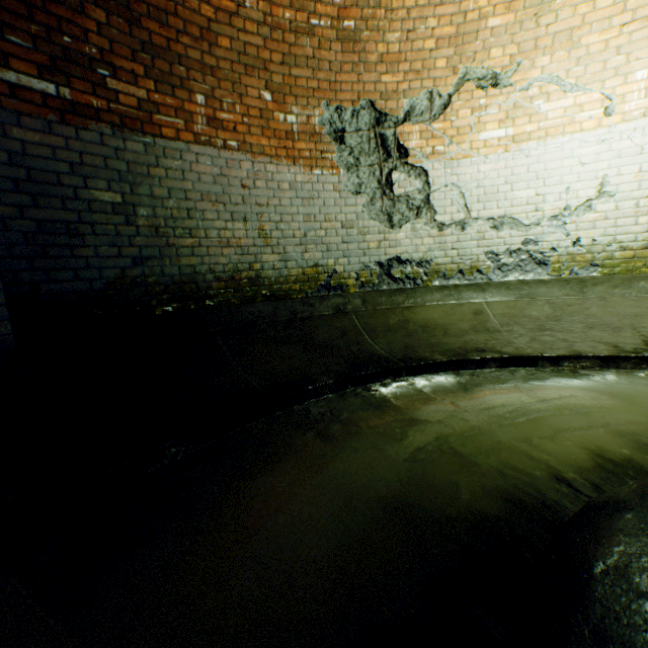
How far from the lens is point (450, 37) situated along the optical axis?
3.71 m

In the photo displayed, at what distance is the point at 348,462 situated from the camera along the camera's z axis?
5.51 feet

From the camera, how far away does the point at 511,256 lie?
4.15m

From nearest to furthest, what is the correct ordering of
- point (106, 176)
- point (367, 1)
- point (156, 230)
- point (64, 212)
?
point (64, 212) < point (106, 176) < point (156, 230) < point (367, 1)

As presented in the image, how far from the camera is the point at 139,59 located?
112 inches

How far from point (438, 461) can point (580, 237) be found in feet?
12.4

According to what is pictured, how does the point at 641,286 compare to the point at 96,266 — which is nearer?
the point at 96,266

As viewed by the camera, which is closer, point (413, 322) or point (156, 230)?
point (156, 230)

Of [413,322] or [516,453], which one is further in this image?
[413,322]

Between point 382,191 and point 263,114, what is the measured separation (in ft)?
5.44

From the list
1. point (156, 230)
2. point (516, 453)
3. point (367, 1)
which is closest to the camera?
point (516, 453)

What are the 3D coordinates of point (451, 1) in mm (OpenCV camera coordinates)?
(1386, -3519, 3535)

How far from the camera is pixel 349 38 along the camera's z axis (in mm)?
3654

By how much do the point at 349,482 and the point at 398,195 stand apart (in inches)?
146

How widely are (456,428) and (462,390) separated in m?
0.67

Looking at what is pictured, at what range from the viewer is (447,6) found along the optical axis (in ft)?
11.7

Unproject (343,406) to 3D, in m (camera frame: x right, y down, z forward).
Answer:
(0.15, 0.61, 2.39)

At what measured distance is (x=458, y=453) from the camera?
1688mm

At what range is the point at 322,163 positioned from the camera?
13.1 ft

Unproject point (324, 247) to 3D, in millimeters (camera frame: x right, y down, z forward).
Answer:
(6, -975, 4133)

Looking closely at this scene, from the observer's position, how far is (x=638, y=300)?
11.6 feet

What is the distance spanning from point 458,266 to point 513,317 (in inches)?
37.7

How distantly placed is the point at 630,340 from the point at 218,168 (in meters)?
4.39
